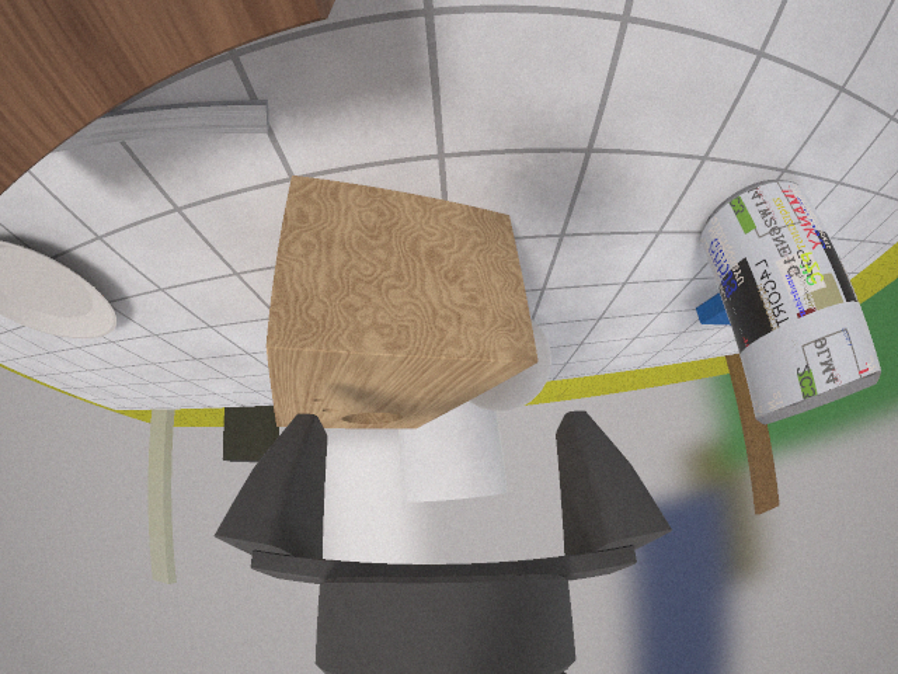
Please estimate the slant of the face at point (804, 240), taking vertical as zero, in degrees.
Approximately 0 degrees.
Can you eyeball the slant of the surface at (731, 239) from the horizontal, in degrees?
Approximately 90 degrees.
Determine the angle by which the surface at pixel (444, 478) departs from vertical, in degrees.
Approximately 1 degree.
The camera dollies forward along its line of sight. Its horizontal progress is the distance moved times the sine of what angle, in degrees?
Approximately 68 degrees.
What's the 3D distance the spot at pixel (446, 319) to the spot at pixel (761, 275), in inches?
Approximately 5.7 in.
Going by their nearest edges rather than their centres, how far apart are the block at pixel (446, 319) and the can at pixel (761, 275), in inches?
Approximately 4.3 in.
